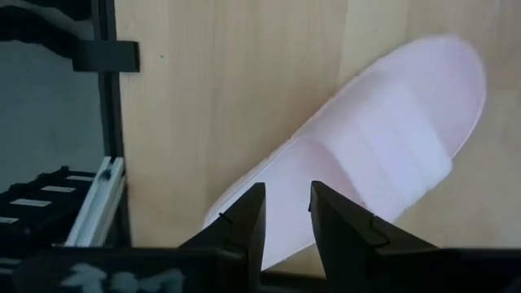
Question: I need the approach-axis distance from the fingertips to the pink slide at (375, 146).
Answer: 6.0 cm

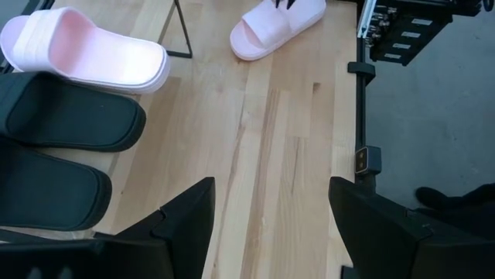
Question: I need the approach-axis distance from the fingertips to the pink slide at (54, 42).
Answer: 25.1 cm

